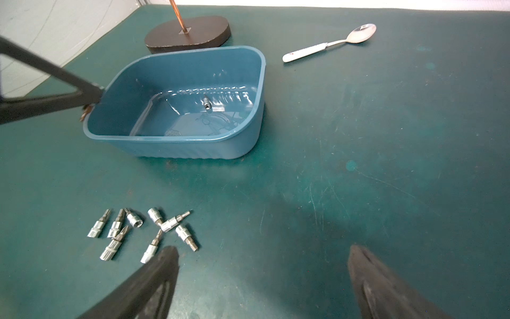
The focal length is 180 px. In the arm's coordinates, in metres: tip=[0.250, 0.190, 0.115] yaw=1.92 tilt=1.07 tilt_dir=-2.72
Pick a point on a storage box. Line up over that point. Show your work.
Storage box: at (179, 146)
Spot straight below the gripper: (278, 274)
Offset right in the picture ~ -0.111 m
Offset up in the picture ~ 0.123 m
Picture right, in the arm's axes = (cos(yaw), sin(yaw)) = (cos(1.92), sin(1.92)) = (-0.342, 0.940)
Picture up, in the arm's axes = (-sin(yaw), cos(yaw)) = (-0.940, -0.342)
Move = offset right * picture right + offset up * picture up = -0.111 * (-0.342, 0.940) + 0.123 * (-0.940, -0.342) = (-0.078, -0.146) m
Target = tip + move = (0.250, 0.190) + (-0.078, -0.146) = (0.172, 0.044) m
Length of the move = sqrt((-0.078)**2 + (-0.146)**2) = 0.166 m
Lined up before the move (within 0.02 m)? 0.166 >= 0.02, so no
